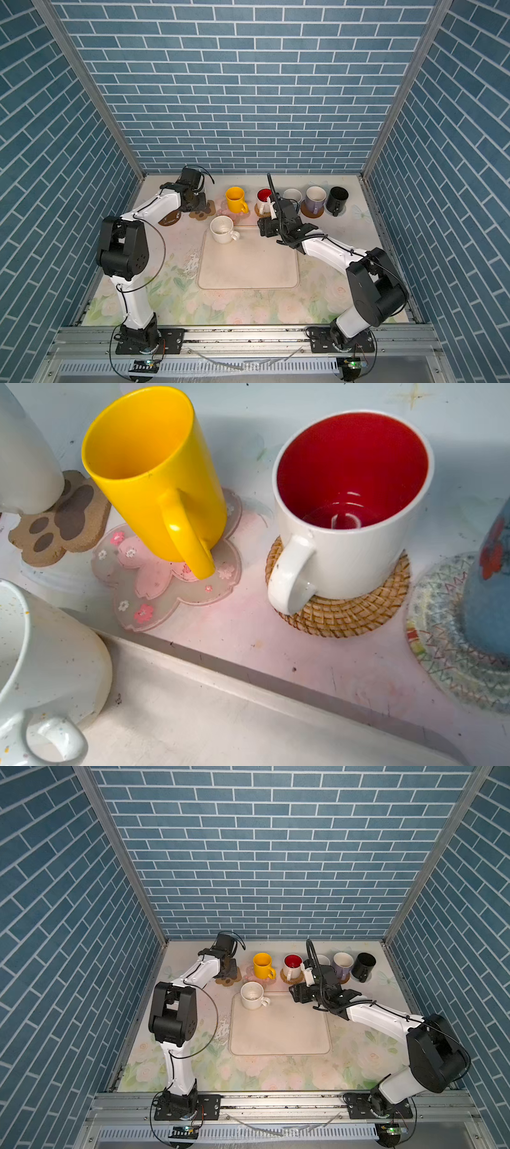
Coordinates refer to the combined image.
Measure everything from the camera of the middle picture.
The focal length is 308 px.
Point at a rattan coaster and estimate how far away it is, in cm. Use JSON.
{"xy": [352, 614], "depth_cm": 22.6}
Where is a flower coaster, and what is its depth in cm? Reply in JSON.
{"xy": [168, 586], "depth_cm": 27.8}
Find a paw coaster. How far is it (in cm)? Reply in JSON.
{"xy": [59, 525], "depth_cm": 33.8}
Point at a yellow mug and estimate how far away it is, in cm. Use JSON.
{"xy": [154, 473], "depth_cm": 18.9}
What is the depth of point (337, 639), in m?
0.227
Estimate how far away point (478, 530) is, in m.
0.234
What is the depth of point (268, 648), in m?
0.237
